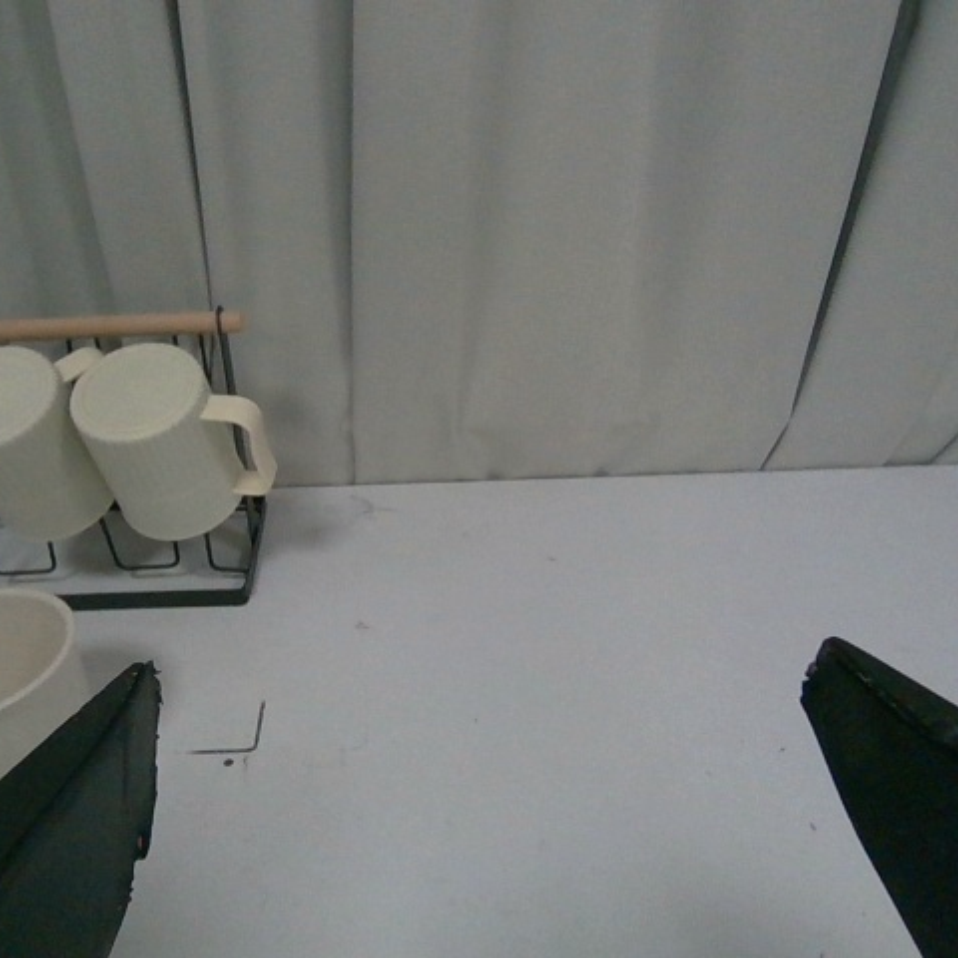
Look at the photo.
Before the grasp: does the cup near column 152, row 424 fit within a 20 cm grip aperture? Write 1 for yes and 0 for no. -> 1
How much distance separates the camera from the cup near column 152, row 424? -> ~422 mm
